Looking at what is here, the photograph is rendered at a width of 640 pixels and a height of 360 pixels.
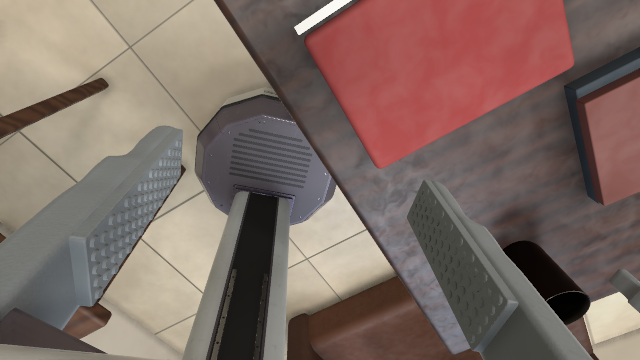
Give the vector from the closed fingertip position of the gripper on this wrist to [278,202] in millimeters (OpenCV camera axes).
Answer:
(-141, 81, 1027)

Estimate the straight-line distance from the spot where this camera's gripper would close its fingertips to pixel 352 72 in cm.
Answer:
37.9

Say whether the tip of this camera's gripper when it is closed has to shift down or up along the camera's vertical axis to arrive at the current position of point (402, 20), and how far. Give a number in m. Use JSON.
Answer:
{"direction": "up", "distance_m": 0.220}

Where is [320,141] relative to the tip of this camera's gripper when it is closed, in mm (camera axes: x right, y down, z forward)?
(7, -64, 414)

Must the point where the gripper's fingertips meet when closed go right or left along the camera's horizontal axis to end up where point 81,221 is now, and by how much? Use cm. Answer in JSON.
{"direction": "left", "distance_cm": 4.8}

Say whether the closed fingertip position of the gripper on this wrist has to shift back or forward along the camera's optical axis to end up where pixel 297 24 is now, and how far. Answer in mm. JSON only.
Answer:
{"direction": "forward", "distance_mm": 325}

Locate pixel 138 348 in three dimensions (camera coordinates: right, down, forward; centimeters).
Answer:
(-99.0, 91.9, 179.9)

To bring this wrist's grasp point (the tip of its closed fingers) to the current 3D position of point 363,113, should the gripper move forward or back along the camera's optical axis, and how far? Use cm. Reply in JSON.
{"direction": "forward", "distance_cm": 37.1}

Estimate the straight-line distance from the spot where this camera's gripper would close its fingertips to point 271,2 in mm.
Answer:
400

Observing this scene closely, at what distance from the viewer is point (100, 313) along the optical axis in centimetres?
75.4

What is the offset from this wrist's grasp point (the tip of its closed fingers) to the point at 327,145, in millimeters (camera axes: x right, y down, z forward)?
(19, -58, 418)

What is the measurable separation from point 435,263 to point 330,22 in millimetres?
415

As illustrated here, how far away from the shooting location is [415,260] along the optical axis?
703mm

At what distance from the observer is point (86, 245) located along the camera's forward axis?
7.3 cm

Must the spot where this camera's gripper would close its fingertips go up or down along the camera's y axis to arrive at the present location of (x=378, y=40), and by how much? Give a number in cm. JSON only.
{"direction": "up", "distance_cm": 19.7}

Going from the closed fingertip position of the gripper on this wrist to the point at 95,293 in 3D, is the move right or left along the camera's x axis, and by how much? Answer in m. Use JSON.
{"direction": "left", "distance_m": 0.049}

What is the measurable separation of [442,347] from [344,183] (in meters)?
1.597

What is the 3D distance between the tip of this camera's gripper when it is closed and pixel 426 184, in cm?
5.4

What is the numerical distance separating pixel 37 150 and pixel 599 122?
5.906 feet

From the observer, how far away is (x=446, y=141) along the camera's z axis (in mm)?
572
